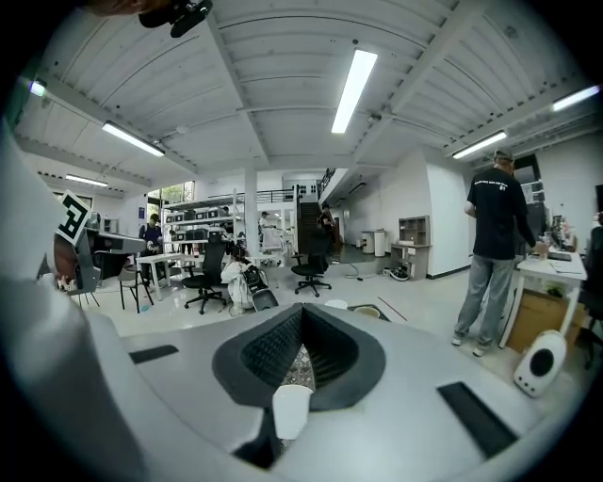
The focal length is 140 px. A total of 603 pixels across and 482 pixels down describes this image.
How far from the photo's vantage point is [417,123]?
5.379 ft

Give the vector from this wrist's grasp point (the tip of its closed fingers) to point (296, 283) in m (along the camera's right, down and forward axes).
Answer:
(-0.159, 0.967, 2.802)

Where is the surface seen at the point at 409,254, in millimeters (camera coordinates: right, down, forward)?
(2202, 399, 2570)

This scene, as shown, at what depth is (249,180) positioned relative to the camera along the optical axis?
3075 millimetres

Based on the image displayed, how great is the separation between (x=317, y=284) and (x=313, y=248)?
0.70 metres

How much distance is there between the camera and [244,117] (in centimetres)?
154.3

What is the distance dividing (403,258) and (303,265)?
241.7cm

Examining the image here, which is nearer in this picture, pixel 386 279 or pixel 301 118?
pixel 301 118

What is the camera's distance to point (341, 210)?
6.37 metres

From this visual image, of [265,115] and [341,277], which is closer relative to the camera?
[265,115]

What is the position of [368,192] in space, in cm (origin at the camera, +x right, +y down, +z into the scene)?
(232.9, -155.7, 475.0)

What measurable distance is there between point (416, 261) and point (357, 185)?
9.972 ft

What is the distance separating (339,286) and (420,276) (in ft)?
5.72

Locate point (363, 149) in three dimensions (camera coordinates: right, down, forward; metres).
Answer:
(1.204, -1.767, 2.520)

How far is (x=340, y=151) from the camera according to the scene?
2922 millimetres

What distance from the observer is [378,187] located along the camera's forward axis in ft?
13.64

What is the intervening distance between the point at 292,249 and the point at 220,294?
10.995ft

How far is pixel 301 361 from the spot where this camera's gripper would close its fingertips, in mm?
472

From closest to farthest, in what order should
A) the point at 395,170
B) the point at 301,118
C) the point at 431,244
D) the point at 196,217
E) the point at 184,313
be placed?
the point at 184,313, the point at 301,118, the point at 431,244, the point at 196,217, the point at 395,170

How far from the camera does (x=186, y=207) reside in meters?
2.83

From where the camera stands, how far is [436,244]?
2261 millimetres

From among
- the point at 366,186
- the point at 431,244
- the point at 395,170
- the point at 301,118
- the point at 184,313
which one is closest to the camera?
the point at 184,313

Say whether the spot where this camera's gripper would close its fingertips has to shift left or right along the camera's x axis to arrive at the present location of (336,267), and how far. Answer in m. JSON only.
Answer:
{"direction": "right", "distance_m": 0.780}

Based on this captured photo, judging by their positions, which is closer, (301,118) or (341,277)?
(301,118)

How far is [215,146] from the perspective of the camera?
235.7cm

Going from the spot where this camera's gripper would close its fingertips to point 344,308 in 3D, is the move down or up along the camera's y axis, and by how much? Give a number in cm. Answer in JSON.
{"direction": "down", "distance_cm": 26.5}

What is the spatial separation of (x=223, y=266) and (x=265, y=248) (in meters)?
1.38
